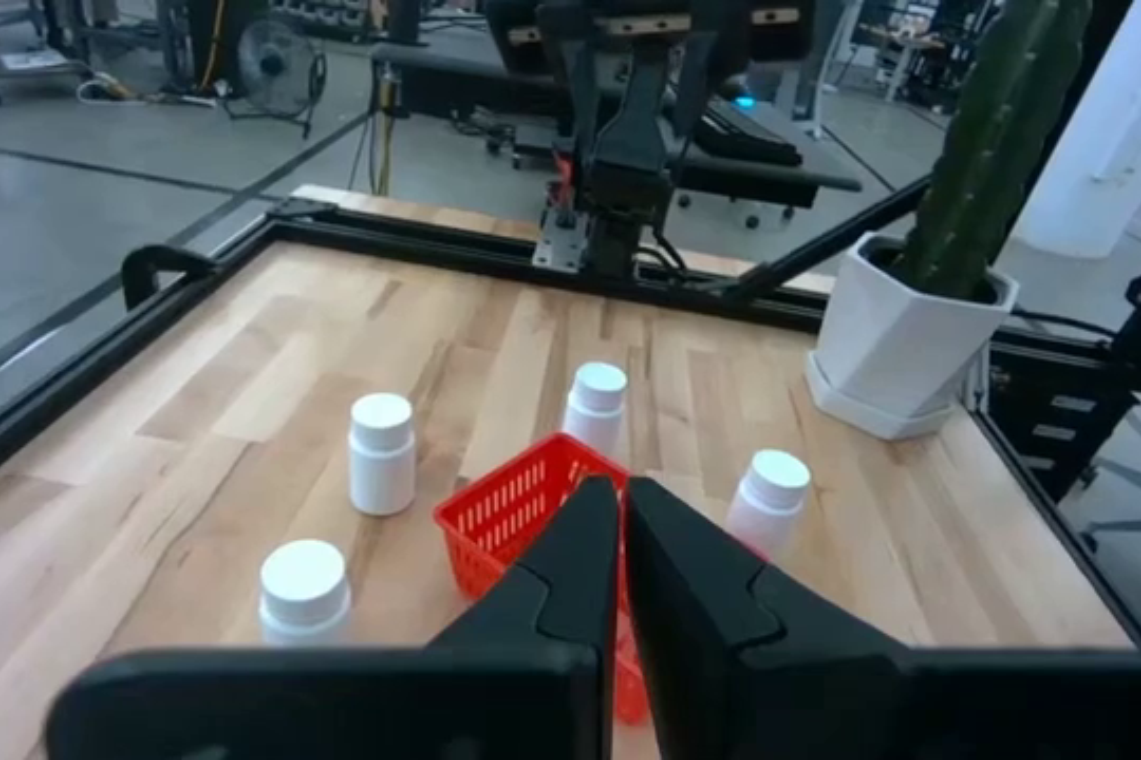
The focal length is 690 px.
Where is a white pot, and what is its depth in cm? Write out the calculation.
Pixel: (903, 336)
Edges: (825, 315), (964, 364)
Apparent size = √((964 − 825)² + (364 − 315)²) = 147 px
Physical size ≈ 11.6 cm
Distance = focal length × physical size / apparent size = 690 × 11.6 / 147 = 54.4 cm
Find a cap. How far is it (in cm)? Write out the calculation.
Pixel: (381, 410)
Edges: (351, 422), (410, 422)
Apparent size = 410 − 351 = 59 px
Physical size ≈ 3.4 cm
Distance = focal length × physical size / apparent size = 690 × 3.4 / 59 = 39.8 cm
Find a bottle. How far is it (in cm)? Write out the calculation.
Pixel: (307, 592)
Edges: (263, 593), (349, 593)
Apparent size = 349 − 263 = 86 px
Physical size ≈ 3.6 cm
Distance = focal length × physical size / apparent size = 690 × 3.6 / 86 = 28.9 cm
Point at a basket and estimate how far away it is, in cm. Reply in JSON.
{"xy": [495, 516], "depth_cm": 40.4}
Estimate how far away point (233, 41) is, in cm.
380.5
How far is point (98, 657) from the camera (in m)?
0.33
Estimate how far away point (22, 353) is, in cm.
190.2
